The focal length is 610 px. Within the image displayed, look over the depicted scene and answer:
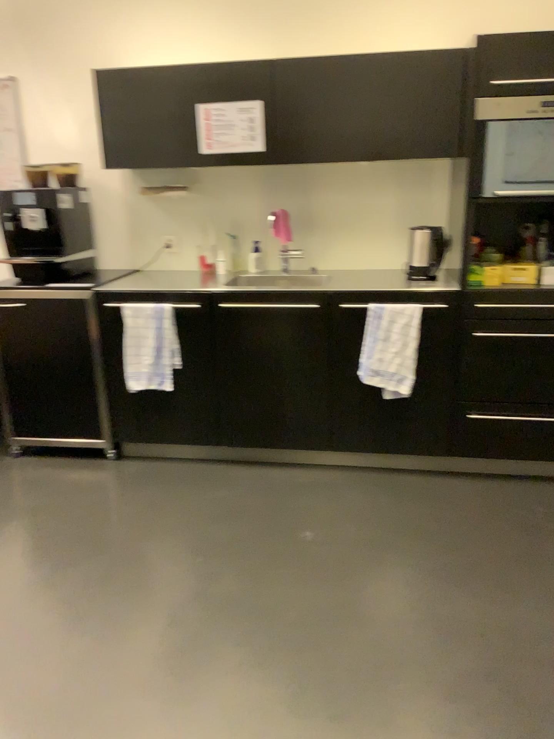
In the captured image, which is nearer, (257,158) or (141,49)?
(257,158)

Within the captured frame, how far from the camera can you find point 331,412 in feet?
9.53

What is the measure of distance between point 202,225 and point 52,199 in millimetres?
790

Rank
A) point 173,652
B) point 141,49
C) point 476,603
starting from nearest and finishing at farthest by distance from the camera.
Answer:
point 173,652, point 476,603, point 141,49

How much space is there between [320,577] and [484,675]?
2.08 ft

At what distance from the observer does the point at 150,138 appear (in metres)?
2.90

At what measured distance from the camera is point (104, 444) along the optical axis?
3133 millimetres

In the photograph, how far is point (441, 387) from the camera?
2793 mm

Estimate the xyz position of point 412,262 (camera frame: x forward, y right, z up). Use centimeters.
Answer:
(286, 64, 46)

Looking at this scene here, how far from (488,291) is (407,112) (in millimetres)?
863

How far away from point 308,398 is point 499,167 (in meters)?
1.28

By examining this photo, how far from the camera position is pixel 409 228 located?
308 cm

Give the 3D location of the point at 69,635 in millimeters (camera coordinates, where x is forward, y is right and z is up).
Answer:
(1943, -653, -865)

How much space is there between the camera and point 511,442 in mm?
2840

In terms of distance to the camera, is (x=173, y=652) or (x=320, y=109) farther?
(x=320, y=109)

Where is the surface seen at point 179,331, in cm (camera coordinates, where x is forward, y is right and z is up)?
(288, -45, 14)

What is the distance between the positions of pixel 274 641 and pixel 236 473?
1158 mm

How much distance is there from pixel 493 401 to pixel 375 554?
3.09ft

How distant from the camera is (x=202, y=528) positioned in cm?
252

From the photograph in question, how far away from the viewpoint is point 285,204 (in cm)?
325

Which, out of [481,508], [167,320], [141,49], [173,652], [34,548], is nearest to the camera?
[173,652]

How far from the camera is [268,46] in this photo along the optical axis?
3.02 m

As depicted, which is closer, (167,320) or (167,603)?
(167,603)
